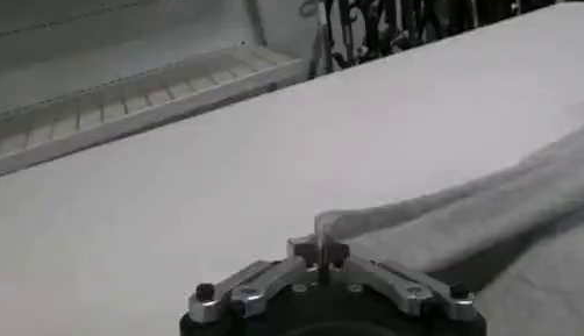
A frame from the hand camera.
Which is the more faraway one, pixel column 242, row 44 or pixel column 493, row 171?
pixel column 242, row 44
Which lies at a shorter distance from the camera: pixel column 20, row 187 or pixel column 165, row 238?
pixel column 165, row 238
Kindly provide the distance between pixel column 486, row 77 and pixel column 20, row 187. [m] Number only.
0.677
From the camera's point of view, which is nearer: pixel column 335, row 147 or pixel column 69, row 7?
pixel column 335, row 147
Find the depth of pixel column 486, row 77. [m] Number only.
0.554
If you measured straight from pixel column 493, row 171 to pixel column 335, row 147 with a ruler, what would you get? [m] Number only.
0.172
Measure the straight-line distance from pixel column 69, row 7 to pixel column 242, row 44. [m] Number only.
0.527
